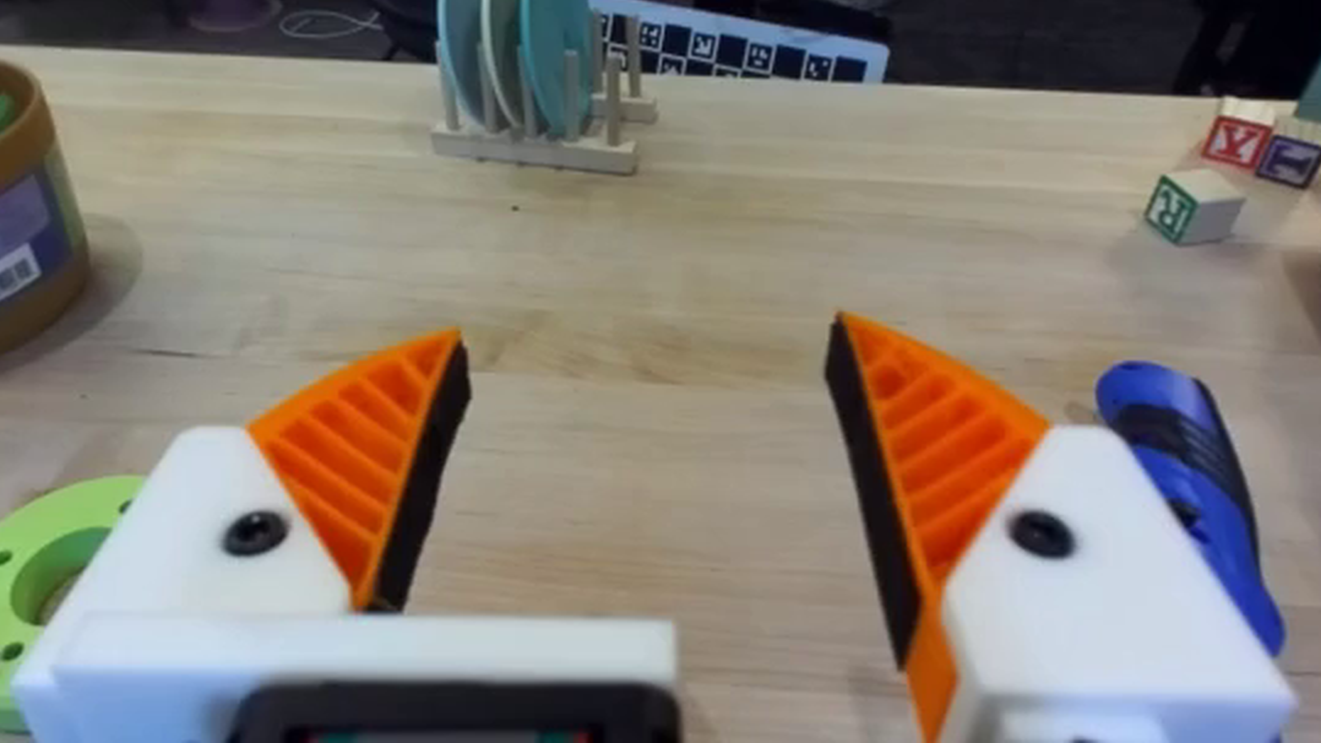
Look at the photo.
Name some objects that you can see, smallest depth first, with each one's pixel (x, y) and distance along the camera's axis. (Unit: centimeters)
- blue cordless screwdriver: [1172, 422]; 33.9 cm
- wooden letter block: [1192, 207]; 47.9 cm
- wooden letter block: [1241, 131]; 54.8 cm

